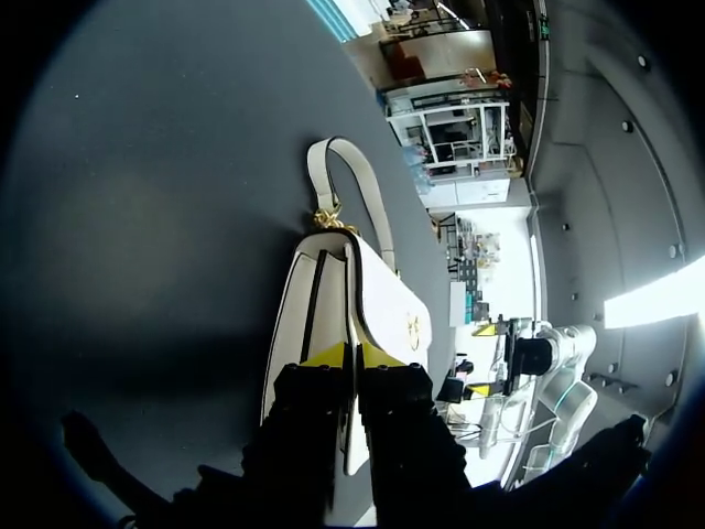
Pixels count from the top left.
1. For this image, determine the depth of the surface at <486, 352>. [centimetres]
446
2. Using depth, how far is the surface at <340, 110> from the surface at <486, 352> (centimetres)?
572
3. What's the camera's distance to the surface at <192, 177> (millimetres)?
84
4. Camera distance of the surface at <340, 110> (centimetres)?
21
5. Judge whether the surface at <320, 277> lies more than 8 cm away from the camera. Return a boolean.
true
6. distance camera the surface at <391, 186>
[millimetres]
353
